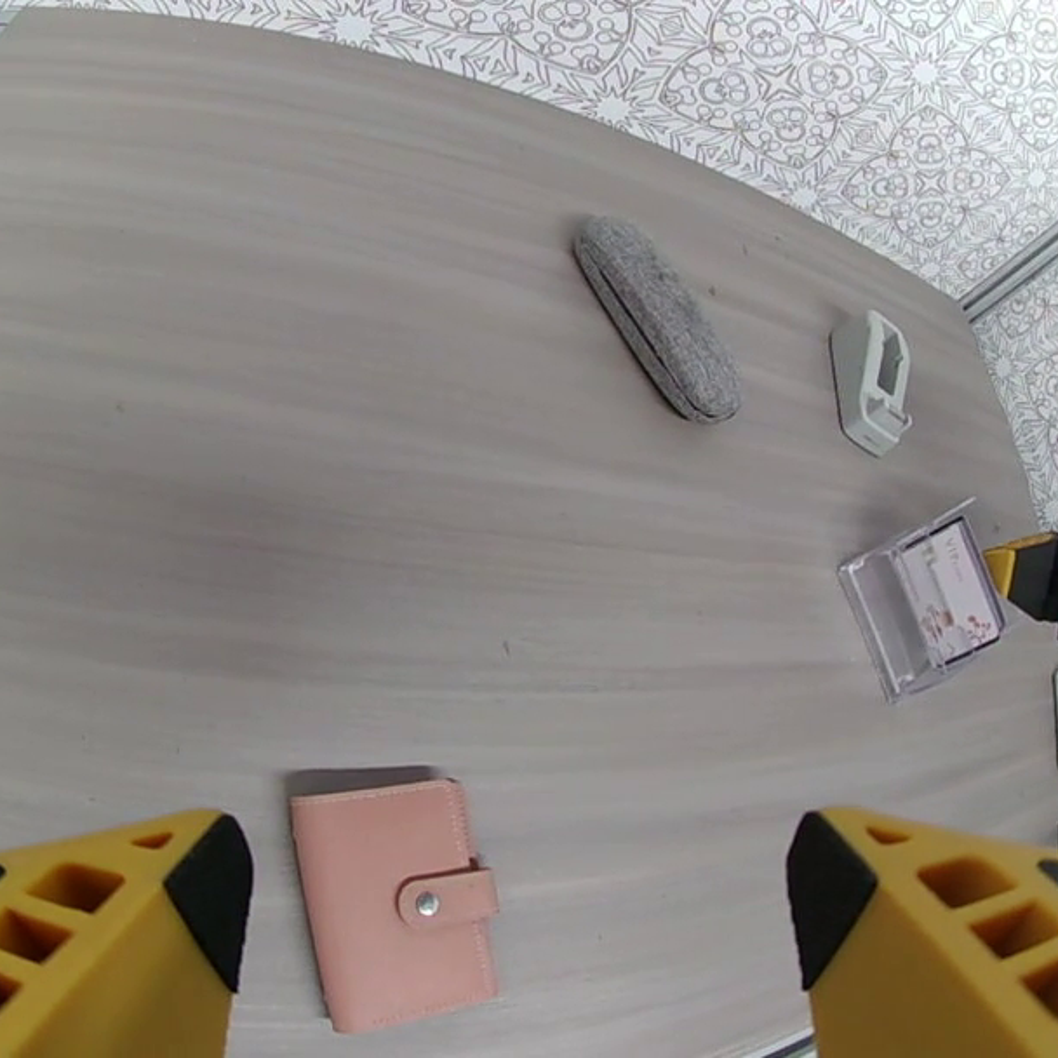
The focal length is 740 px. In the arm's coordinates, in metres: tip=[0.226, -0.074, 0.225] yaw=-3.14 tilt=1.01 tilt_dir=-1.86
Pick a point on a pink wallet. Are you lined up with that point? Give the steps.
Pink wallet: at (392, 905)
Going straight down, the gripper lands at: (278, 848)
Offset right in the image ≈ 0.045 m
Offset up in the image ≈ -0.021 m
Image right, in the arm's axes = (cos(yaw), sin(yaw)) = (cos(-3.14), sin(-3.14)) = (-1.000, -0.002)
Image up, in the arm's axes = (-sin(yaw), cos(yaw)) = (0.002, -1.000)
Move = offset right · image right + offset up · image up = 0.045 · (-1.000, -0.002) + (-0.021) · (0.002, -1.000) = (-0.045, 0.021) m
New position = tip + move = (0.226, -0.074) + (-0.045, 0.021) = (0.181, -0.053) m
Distance to move = √((-0.045)² + 0.021²) = 0.050 m
Lined up (within 0.02 m)? 0.050 ≥ 0.02, so no
